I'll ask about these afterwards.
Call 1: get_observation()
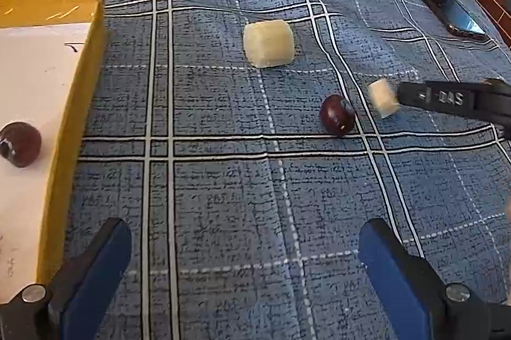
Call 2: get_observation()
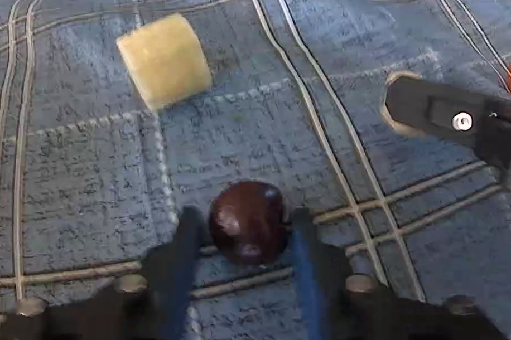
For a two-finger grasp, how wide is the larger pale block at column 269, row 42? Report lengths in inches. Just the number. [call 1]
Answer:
1.6
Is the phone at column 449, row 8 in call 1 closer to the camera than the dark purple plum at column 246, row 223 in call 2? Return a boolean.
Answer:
false
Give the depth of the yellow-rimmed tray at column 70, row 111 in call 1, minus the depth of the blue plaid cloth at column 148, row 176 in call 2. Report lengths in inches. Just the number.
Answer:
1.3
